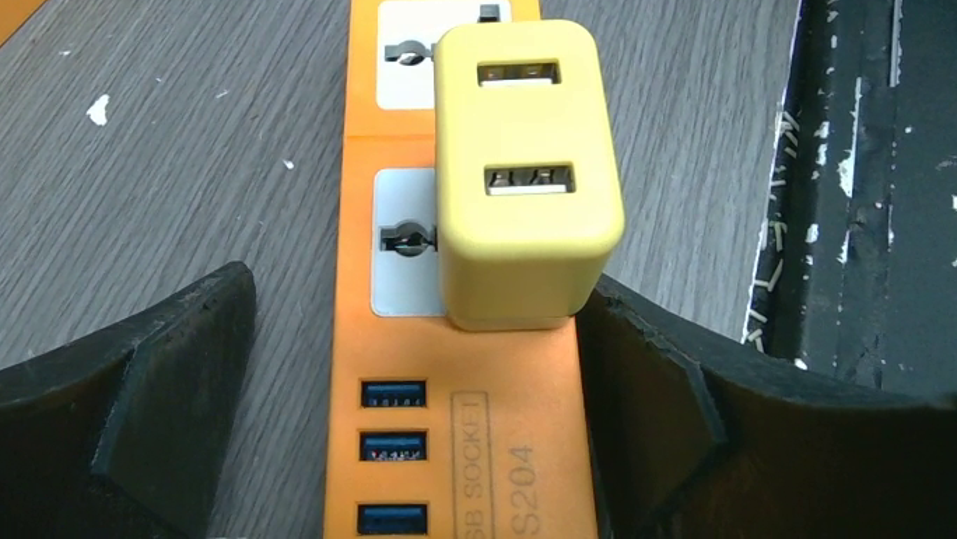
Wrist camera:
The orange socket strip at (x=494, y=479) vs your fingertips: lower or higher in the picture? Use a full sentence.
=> In the picture, the orange socket strip at (x=494, y=479) appears lower than the fingertips.
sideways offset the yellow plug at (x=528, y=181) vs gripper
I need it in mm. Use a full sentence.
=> With respect to the gripper tips, the lateral displacement of the yellow plug at (x=528, y=181) is 18 millimetres right.
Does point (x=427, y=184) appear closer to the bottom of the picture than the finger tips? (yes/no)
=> No.
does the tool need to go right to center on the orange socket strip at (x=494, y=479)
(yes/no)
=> Yes
